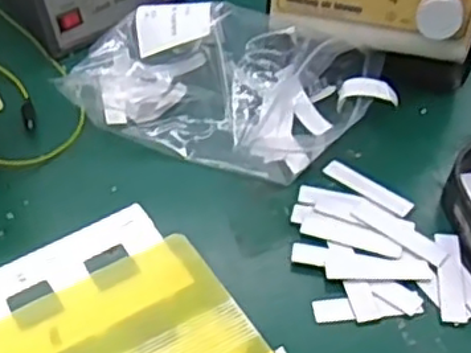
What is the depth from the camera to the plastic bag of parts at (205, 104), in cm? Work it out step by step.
Edge pixels: (59, 82), (389, 95)
True size across the line of sight ≈ 23.7 cm
Apparent size = √((389 − 59)² + (95 − 82)²) = 330 px
Focal length ≈ 750 px
Depth = focal length × true size / apparent size = 750 × 23.7 / 330 = 53.9 cm
